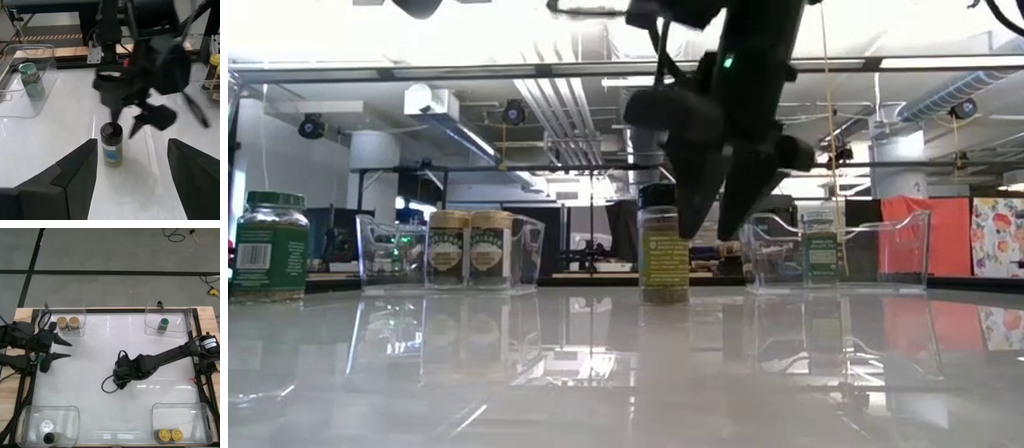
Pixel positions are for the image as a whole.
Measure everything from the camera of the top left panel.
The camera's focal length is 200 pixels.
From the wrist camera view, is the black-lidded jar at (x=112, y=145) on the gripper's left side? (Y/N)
Y
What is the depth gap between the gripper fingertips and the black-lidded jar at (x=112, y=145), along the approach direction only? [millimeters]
239 mm
